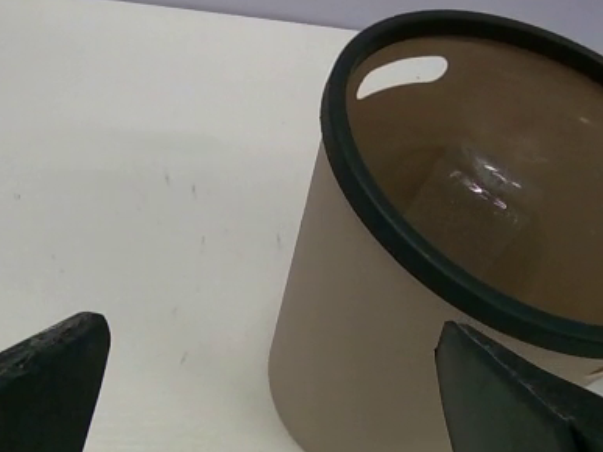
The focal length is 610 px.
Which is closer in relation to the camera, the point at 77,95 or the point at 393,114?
the point at 393,114

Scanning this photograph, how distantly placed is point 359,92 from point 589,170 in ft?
0.444

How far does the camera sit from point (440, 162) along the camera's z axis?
0.383 metres

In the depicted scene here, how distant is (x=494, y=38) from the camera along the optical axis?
33.0 centimetres

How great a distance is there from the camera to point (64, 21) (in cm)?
63.2

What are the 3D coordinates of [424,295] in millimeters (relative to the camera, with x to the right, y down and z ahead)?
(45, 26, 224)

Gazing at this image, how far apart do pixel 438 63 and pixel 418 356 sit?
0.176 meters

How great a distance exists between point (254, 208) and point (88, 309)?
16.6cm

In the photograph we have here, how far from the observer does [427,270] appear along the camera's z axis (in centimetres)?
21.2

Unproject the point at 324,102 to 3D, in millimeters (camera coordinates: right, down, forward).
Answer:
(10, -51, 258)

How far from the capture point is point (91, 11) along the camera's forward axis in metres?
0.651

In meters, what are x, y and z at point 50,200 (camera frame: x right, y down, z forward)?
(-0.202, -0.020, 0.491)

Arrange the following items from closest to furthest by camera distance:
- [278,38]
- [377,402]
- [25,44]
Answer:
[377,402], [25,44], [278,38]

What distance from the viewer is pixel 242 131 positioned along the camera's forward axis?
58.7cm

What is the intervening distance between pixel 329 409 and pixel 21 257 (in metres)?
0.263

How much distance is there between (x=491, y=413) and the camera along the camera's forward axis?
108 mm

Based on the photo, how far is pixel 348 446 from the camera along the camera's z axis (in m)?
0.363

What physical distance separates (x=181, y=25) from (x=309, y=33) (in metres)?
0.144

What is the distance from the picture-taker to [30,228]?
1.546ft

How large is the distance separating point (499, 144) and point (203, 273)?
0.241 metres

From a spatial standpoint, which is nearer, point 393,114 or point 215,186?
point 393,114

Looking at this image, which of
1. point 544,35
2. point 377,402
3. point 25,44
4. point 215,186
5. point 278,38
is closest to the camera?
point 377,402

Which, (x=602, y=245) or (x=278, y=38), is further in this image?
(x=278, y=38)
